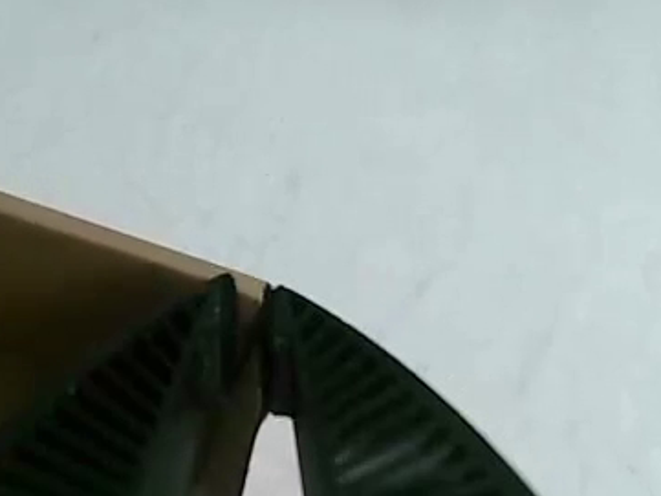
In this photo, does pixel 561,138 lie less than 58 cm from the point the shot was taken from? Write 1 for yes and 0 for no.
1

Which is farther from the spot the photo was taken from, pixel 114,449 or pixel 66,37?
Probably pixel 66,37.

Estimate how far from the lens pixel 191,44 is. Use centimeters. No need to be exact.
24 cm from the camera.

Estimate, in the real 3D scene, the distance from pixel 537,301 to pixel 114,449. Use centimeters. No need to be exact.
~15 cm

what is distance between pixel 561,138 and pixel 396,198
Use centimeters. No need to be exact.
Best guess: 7 cm.

